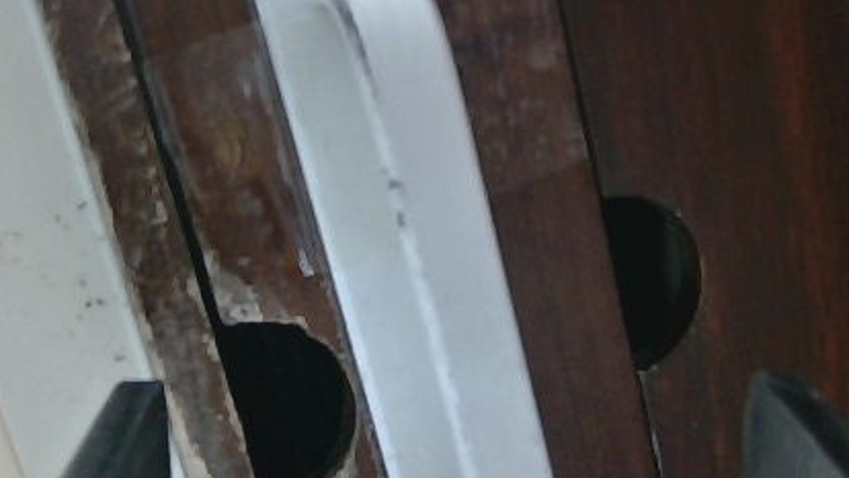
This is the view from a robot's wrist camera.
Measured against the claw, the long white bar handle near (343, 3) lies left.
